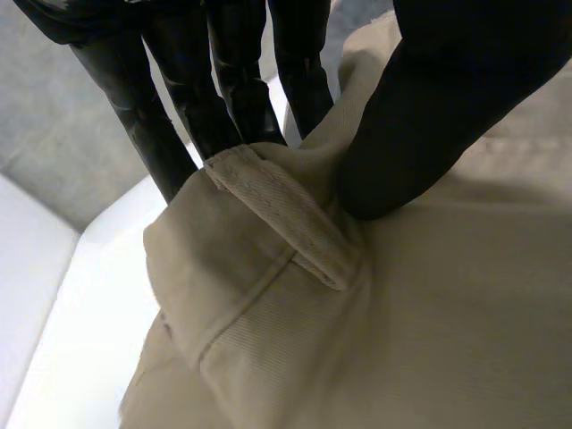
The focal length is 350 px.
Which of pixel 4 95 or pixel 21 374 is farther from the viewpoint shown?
pixel 4 95

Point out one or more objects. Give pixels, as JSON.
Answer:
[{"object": "khaki cloth", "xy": [402, 339]}, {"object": "stitched strip", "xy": [287, 214]}]

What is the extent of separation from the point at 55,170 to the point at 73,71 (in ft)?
0.499

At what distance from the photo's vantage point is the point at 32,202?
530mm

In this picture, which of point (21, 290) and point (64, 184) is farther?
point (64, 184)

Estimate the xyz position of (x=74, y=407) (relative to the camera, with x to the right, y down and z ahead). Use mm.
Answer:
(-164, 146, 268)

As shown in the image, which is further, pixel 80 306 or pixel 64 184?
pixel 64 184

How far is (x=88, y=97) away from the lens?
0.508 meters

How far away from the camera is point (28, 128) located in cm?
50.2

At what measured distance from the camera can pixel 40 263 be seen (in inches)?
18.07

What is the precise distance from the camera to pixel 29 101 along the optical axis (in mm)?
488

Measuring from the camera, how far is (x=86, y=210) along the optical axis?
1.896 feet

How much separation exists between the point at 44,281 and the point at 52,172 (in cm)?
18.9

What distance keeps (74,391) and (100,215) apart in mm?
357

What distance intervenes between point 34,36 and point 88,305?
1.195 ft

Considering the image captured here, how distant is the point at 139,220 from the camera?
46.2cm

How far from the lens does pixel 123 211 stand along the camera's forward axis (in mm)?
524

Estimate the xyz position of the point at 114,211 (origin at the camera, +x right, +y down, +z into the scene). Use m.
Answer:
(-0.271, -0.010, 0.550)
